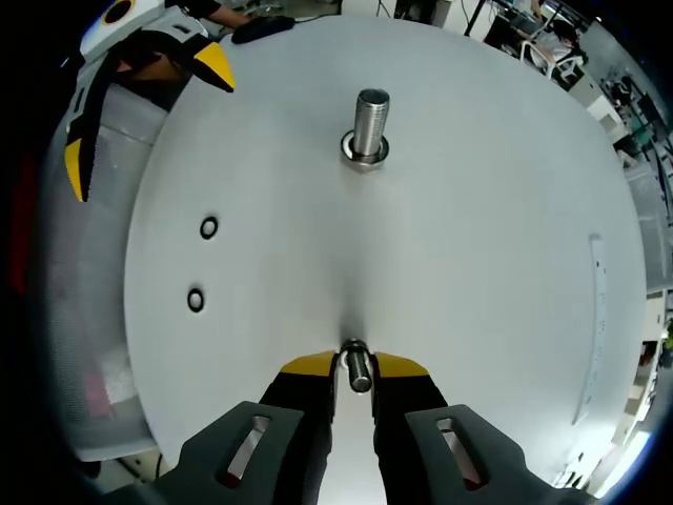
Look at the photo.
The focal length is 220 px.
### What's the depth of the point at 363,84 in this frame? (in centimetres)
18.3 cm.

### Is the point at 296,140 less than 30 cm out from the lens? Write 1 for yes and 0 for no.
1

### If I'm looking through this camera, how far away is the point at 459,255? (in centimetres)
15.3 cm.

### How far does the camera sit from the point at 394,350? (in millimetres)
140 mm.

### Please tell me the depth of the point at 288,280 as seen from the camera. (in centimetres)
14.8 cm.

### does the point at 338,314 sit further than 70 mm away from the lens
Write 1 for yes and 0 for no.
1

